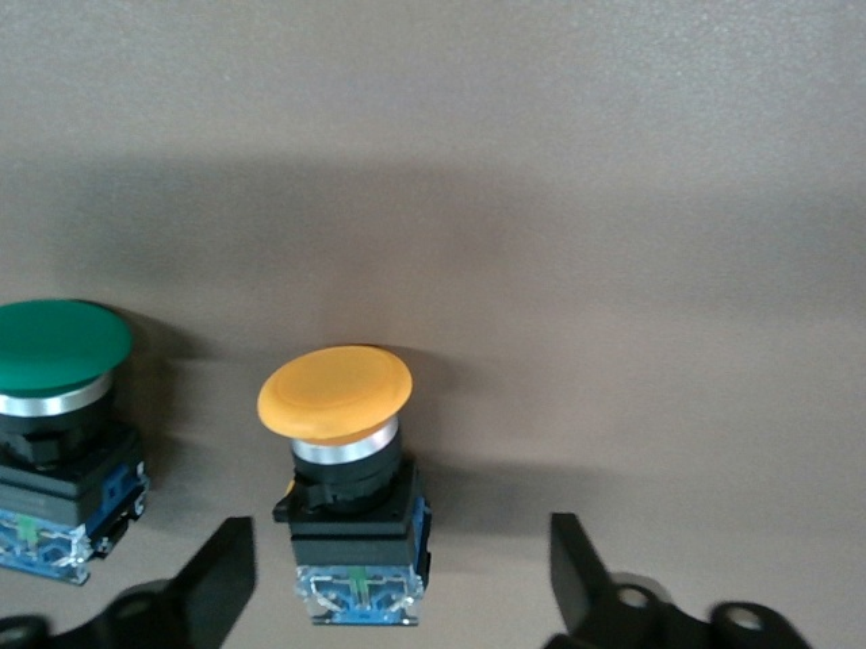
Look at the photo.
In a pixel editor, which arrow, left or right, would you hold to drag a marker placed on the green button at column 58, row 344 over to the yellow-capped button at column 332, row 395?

right

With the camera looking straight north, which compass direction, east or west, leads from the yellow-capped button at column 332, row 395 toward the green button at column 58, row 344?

west

